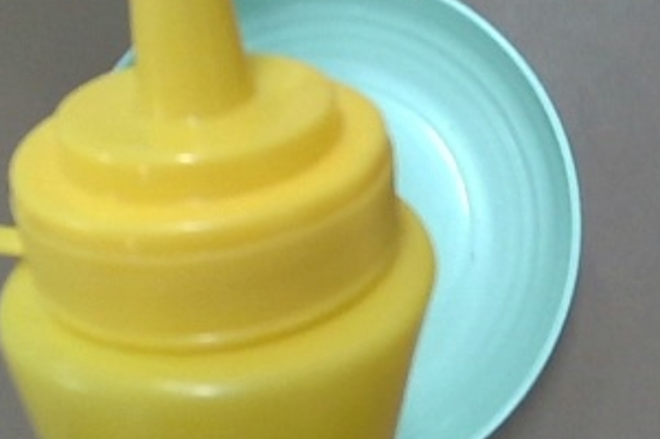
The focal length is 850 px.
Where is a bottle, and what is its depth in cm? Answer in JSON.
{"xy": [218, 350], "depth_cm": 7.3}
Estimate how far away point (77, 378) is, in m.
0.073
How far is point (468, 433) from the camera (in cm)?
29.6
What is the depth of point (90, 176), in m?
0.073
